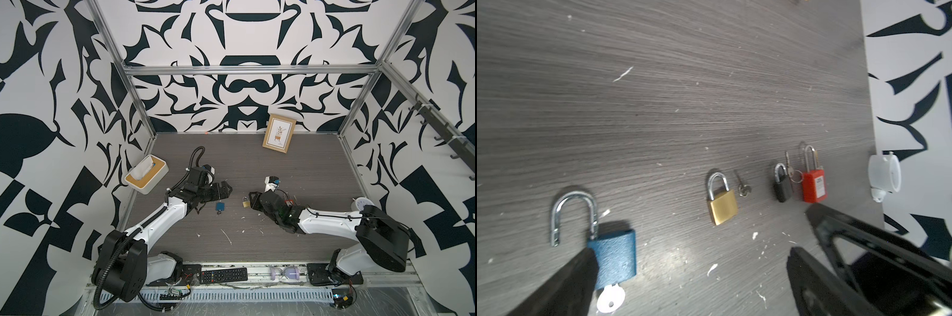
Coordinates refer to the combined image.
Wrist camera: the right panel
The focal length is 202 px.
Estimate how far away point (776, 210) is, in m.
0.296
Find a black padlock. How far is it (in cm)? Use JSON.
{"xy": [782, 188], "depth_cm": 29.0}
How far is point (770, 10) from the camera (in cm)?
32.4
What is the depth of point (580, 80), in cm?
16.8
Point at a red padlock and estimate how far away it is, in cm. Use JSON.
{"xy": [815, 186], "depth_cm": 32.3}
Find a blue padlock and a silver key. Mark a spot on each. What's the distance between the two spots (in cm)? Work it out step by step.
Blue padlock: pixel (616, 254), depth ~ 16.1 cm
Silver key: pixel (610, 298), depth ~ 16.2 cm
Offset in the image plane ~ 3.4 cm
Depth offset = 16.2 - 16.1 = 0.1 cm
Distance = sqrt(offset in the image plane**2 + depth offset**2) = sqrt(3.4**2 + 0.1**2) = 3.4 cm
